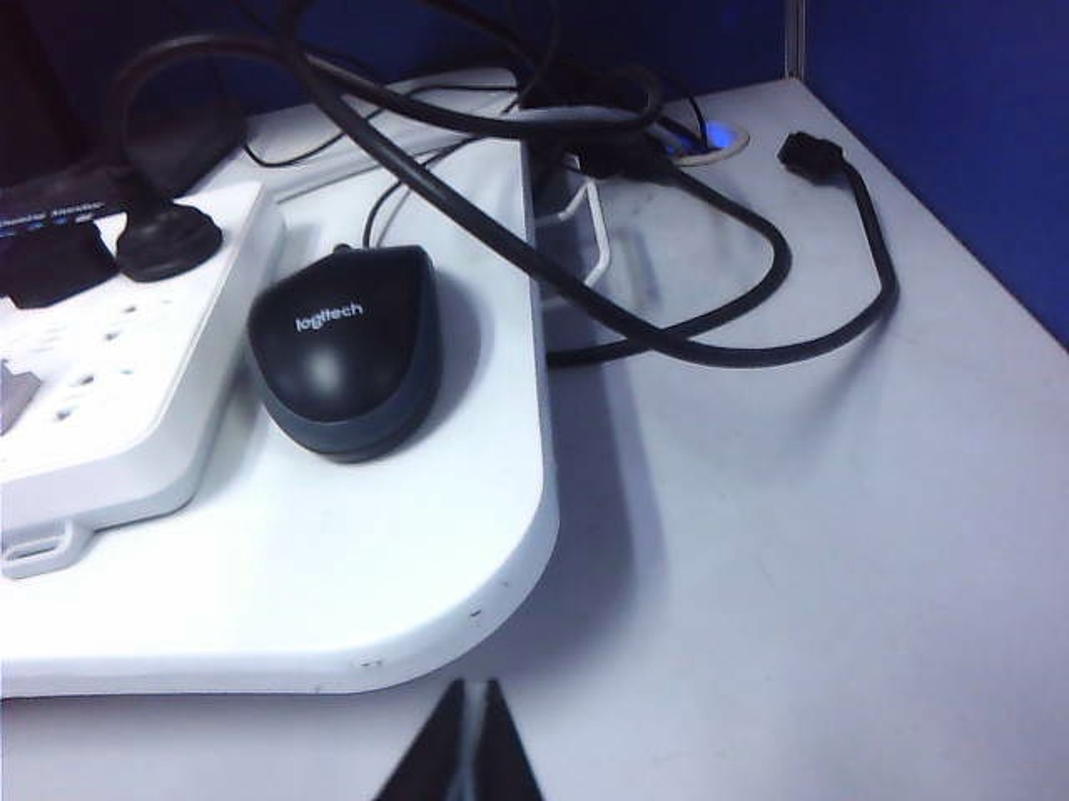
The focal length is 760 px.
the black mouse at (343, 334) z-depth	219 millimeters
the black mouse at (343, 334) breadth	55 millimeters
